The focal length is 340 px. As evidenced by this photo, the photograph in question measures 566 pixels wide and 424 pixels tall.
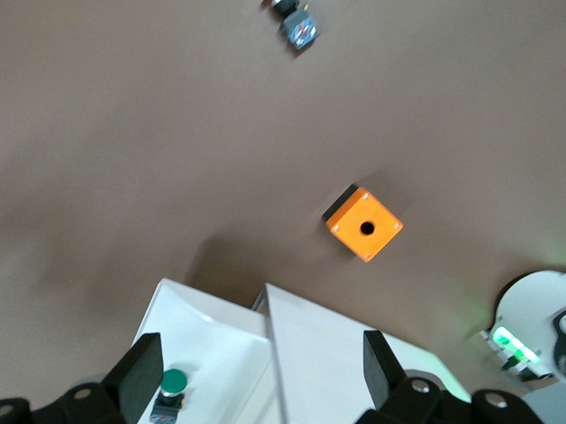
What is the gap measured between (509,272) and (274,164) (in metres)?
0.457

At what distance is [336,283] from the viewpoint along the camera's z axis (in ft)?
1.857

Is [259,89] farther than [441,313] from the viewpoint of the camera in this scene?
No

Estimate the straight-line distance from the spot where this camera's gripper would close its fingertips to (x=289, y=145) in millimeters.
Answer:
366

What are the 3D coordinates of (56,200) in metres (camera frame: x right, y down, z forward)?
(-0.325, -0.019, 0.482)

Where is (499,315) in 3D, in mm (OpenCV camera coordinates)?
(375, 180, 594)

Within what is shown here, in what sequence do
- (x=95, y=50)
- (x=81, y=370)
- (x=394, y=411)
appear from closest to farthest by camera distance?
(x=394, y=411) → (x=95, y=50) → (x=81, y=370)

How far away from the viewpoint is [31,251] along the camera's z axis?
501 mm

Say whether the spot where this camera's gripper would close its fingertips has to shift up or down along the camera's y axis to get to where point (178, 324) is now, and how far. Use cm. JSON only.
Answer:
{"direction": "down", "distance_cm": 9.1}

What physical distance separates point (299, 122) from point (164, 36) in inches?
8.11

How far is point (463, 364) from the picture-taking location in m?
0.648

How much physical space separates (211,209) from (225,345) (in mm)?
196

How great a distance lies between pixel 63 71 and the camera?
0.436 m

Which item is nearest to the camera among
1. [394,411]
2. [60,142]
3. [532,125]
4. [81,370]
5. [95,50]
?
[394,411]

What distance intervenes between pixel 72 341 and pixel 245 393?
29.7cm

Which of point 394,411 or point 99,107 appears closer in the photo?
point 394,411

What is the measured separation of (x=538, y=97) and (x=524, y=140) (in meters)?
0.063

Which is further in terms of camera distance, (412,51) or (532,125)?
(532,125)

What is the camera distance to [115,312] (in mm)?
543

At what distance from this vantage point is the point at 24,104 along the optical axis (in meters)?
0.442

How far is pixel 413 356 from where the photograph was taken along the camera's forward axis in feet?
1.871

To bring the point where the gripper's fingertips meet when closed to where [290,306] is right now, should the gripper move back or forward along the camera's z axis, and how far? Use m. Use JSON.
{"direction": "forward", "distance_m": 0.344}

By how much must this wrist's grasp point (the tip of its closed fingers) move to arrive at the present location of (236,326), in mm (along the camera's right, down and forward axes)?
(-48, 79, 254)

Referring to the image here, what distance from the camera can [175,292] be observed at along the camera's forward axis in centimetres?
43.0

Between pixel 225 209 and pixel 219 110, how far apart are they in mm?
142

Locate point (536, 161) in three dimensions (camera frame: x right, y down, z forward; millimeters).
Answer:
(400, -83, 539)

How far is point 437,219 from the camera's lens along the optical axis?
21.72 inches
